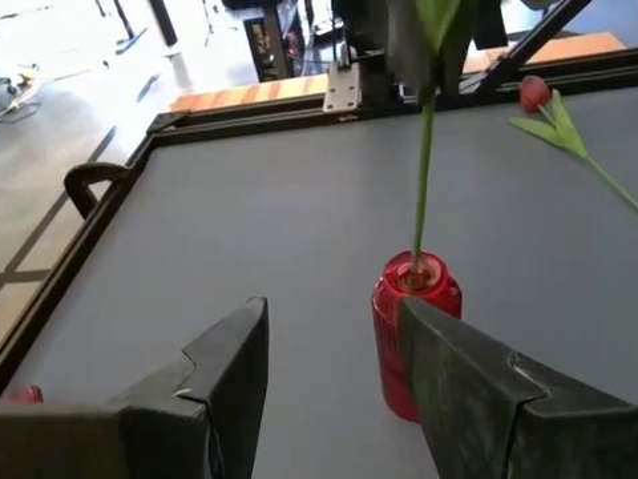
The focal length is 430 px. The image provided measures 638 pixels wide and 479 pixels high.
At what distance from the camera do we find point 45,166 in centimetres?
254.8

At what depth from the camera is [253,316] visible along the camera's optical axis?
0.295 feet

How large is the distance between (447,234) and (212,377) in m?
0.405

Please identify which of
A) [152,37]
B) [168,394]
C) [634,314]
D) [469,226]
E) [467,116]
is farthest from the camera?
[152,37]

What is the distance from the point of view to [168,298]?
43.9 cm

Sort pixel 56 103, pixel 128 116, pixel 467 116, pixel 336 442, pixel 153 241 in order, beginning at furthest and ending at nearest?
1. pixel 56 103
2. pixel 128 116
3. pixel 467 116
4. pixel 153 241
5. pixel 336 442

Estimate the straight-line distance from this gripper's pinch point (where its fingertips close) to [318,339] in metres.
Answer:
0.273

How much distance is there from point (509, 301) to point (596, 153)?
0.787ft

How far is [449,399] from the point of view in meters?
0.078

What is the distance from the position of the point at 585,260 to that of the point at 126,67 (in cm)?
399.2

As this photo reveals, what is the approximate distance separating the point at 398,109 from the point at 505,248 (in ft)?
0.950

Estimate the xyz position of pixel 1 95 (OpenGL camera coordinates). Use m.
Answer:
(-2.705, 1.232, -3.485)

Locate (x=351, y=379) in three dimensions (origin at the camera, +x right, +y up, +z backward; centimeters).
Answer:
(2.5, -11.1, -34.3)

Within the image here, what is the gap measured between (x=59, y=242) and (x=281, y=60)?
1332mm

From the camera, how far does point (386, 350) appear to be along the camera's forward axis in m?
0.267

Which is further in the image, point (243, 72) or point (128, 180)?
point (243, 72)

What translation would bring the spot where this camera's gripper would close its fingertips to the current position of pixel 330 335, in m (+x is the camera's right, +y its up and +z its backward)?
(0.006, -0.064, -0.266)

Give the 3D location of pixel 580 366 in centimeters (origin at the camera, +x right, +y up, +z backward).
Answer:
(19.0, -9.3, -32.3)

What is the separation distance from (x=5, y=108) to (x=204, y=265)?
3.898m

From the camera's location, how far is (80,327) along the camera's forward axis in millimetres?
429

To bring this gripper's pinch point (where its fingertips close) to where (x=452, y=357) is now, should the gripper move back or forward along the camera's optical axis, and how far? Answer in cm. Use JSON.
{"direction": "back", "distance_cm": 3.3}

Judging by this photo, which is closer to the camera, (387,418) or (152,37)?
(387,418)

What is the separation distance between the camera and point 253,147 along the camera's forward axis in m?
0.635

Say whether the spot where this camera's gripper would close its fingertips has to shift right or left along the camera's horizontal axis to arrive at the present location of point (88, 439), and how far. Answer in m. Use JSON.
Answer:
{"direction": "left", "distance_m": 0.022}

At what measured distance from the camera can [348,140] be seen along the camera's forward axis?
1.974 ft

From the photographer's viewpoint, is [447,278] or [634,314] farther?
[634,314]

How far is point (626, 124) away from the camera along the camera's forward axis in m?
0.524
